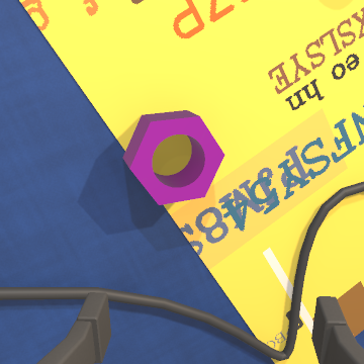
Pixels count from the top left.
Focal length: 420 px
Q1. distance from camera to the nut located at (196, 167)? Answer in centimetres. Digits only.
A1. 20.0

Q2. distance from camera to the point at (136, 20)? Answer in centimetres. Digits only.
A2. 18.5

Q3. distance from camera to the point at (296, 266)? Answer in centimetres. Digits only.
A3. 25.1

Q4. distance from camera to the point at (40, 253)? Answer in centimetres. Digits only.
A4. 20.5

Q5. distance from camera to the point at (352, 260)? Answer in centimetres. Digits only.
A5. 26.3

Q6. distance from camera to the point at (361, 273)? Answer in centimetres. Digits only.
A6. 26.9

